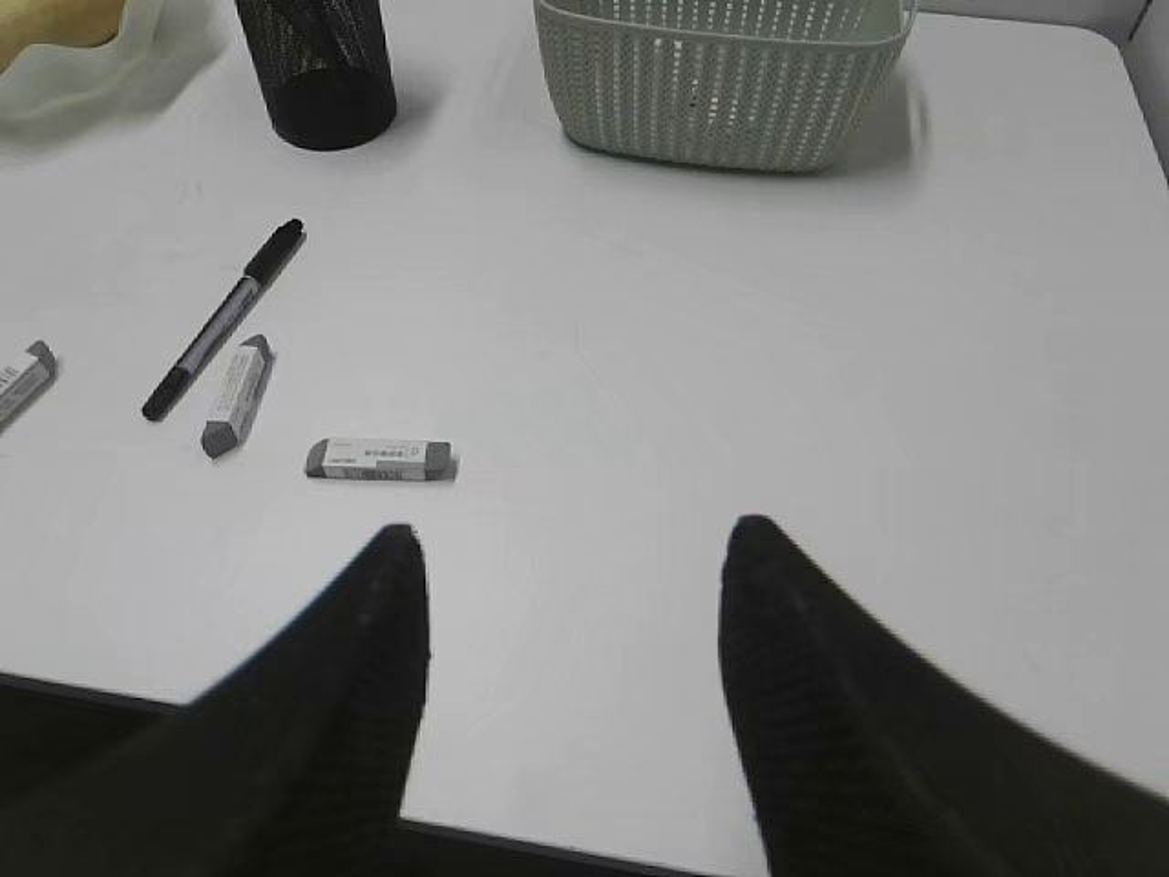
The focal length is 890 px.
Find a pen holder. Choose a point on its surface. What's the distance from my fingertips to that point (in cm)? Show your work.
Where the fingertips would meet: pixel (579, 593), depth ≈ 12.1 cm
Pen holder: pixel (318, 50), depth ≈ 48.1 cm
Forward = object depth - fingertip depth = 48.1 - 12.1 = 36.0 cm
Right of the fingertips ≈ -14.2 cm
Down from the fingertips ≈ -21.5 cm
Straight-line distance = √(forward² + right² + down²) = √(36.0² + (-14.2)² + (-21.5)²) = 44.3 cm
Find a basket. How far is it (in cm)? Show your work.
Location: (724, 83)
Edge pixels: (548, 85), (879, 85)
Span in pixels = 879 - 548 = 331 px
True span ≈ 17.3 cm
Depth = focal length × true span / span in pixels = 890 × 17.3 / 331 = 46.5 cm
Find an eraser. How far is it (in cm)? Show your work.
Location: (335, 457)
Edge pixels: (307, 458), (450, 461)
Span in pixels = √((450 - 307)² + (461 - 458)²) = 143 px
True span ≈ 6.2 cm
Depth = focal length × true span / span in pixels = 890 × 6.2 / 143 = 38.6 cm
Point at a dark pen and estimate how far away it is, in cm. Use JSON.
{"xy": [282, 245], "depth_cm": 46.2}
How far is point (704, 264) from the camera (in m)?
0.461
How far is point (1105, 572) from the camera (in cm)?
35.6
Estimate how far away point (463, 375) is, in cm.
41.7
